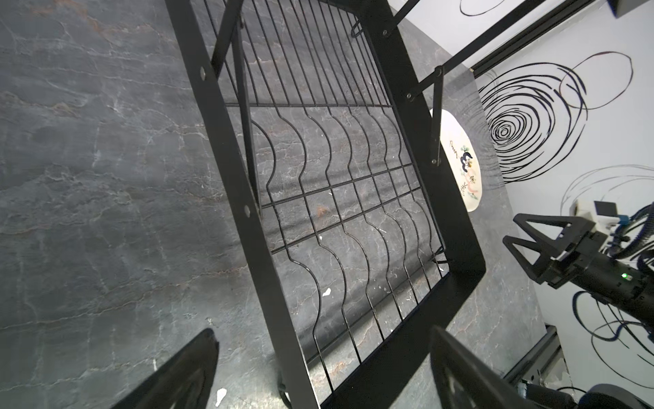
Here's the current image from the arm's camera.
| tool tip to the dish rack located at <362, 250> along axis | 0.163 meters |
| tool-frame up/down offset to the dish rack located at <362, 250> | Down 0.080 meters |
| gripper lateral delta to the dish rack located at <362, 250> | Right 0.047 meters |
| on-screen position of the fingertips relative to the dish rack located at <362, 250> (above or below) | Below |
